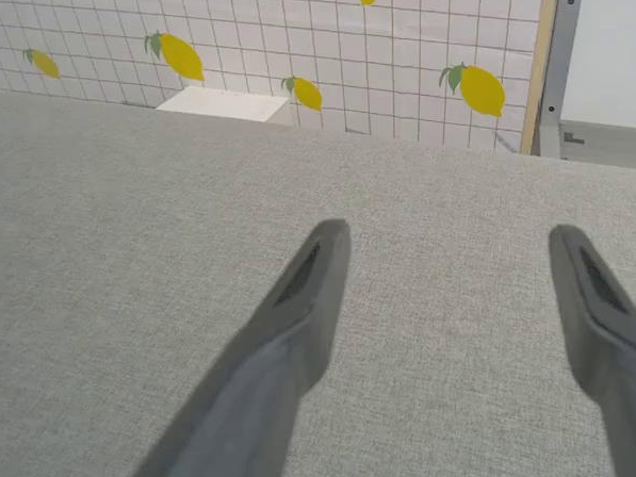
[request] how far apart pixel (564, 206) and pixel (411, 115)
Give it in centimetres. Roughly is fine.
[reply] Approximately 64cm.
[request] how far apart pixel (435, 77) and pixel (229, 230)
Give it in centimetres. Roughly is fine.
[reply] Approximately 65cm.
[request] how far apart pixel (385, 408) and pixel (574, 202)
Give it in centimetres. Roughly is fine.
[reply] Approximately 21cm.
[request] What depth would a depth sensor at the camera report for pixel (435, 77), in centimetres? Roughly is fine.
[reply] Approximately 89cm.
